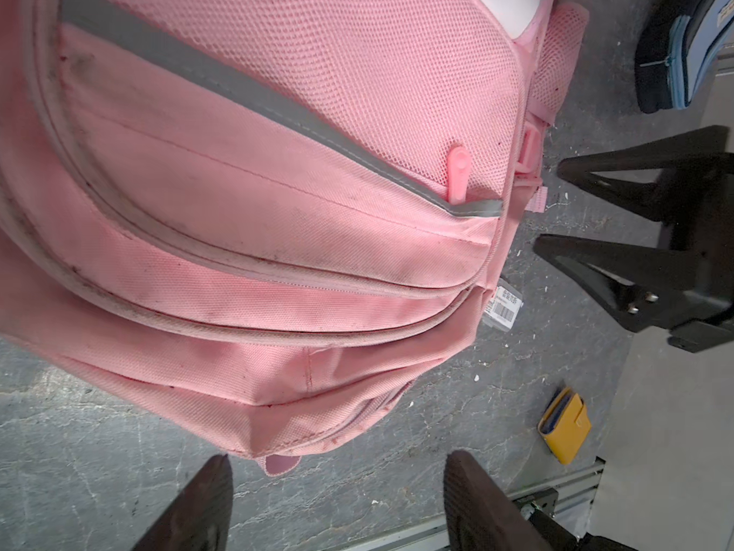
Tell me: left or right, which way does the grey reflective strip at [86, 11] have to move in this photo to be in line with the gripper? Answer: right
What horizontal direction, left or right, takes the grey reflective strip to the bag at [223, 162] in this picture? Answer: right
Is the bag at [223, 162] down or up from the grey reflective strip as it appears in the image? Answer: down
